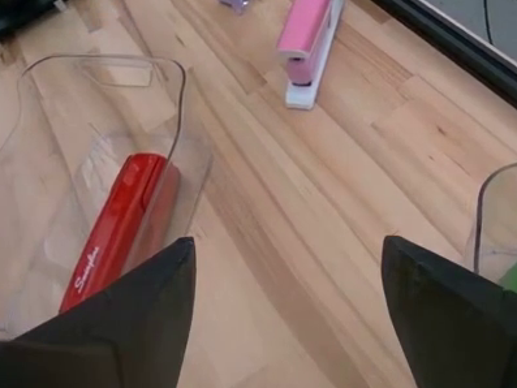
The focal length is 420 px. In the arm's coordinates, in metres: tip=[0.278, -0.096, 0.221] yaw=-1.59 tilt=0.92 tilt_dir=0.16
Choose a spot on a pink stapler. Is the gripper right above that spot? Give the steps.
Pink stapler: pixel (306, 37)
Where the gripper would land: (341, 369)
Error right in the picture ≈ 0.001 m
Error up in the picture ≈ 0.259 m
Picture right, in the arm's axes = (cos(yaw), sin(yaw)) = (cos(-1.59), sin(-1.59)) = (-0.019, -1.000)
Picture up, in the arm's axes = (-sin(yaw), cos(yaw)) = (1.000, -0.019)
Move = error right · picture right + error up · picture up = 0.001 · (-0.019, -1.000) + 0.259 · (1.000, -0.019) = (0.259, -0.006) m
Goal = tip + move = (0.278, -0.096) + (0.259, -0.006) = (0.537, -0.102) m
Distance to move = √(0.259² + (-0.006)²) = 0.259 m
Lined up (within 0.02 m)? 0.259 ≥ 0.02, so no
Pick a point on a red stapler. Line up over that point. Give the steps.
Red stapler: pixel (145, 172)
Where the gripper would land: (341, 369)
Error right in the picture ≈ -0.150 m
Error up in the picture ≈ 0.156 m
Picture right, in the arm's axes = (cos(yaw), sin(yaw)) = (cos(-1.59), sin(-1.59)) = (-0.019, -1.000)
Picture up, in the arm's axes = (-sin(yaw), cos(yaw)) = (1.000, -0.019)
Move = error right · picture right + error up · picture up = -0.150 · (-0.019, -1.000) + 0.156 · (1.000, -0.019) = (0.159, 0.147) m
Goal = tip + move = (0.278, -0.096) + (0.159, 0.147) = (0.437, 0.051) m
Distance to move = √(0.159² + 0.147²) = 0.217 m
Lined up already (within 0.02 m)? 0.217 ≥ 0.02, so no
